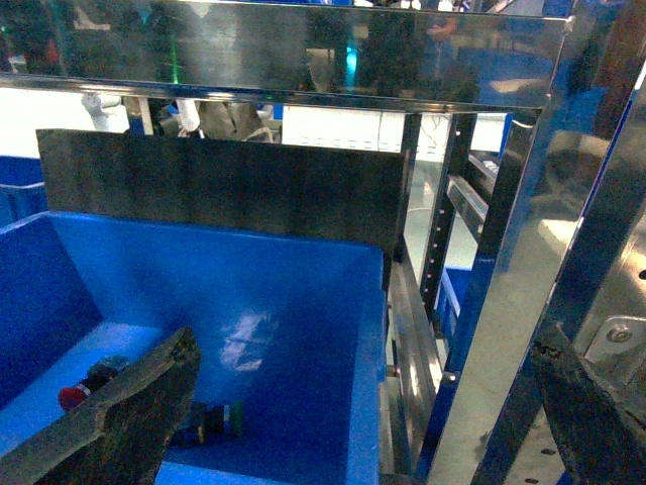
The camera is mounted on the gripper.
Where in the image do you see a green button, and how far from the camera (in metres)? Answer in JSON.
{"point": [217, 420], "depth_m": 0.418}

